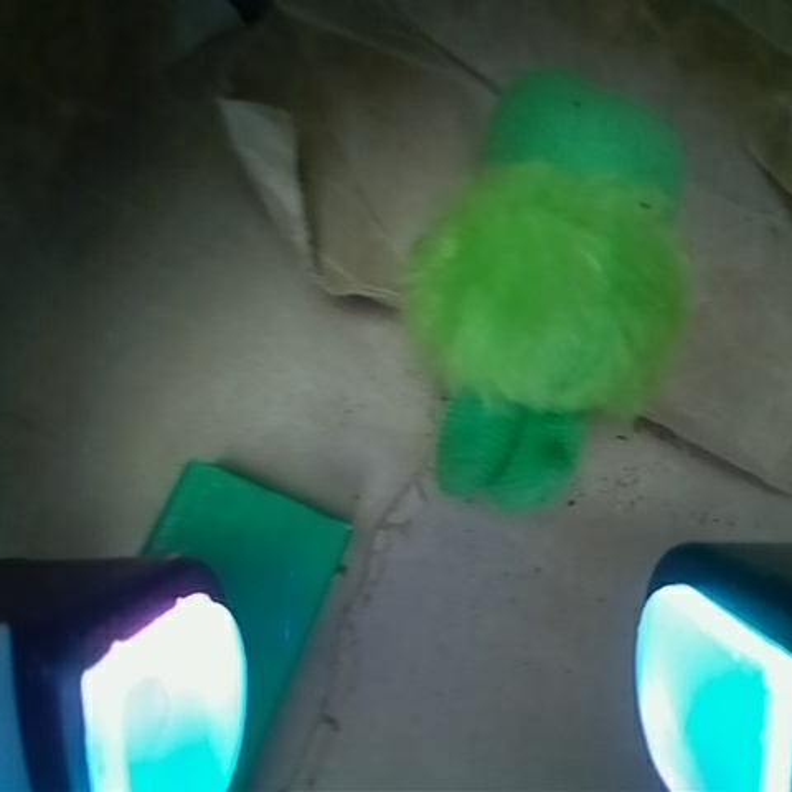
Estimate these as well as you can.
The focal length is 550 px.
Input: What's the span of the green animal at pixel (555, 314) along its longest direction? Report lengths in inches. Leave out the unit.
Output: 2.9
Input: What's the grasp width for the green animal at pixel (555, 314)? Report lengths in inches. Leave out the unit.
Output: 1.7
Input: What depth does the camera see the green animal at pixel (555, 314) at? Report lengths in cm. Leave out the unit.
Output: 7.7
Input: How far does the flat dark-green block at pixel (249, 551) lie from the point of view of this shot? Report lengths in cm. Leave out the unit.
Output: 8.7
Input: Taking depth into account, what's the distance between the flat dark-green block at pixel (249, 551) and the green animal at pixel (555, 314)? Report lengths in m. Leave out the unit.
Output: 0.060
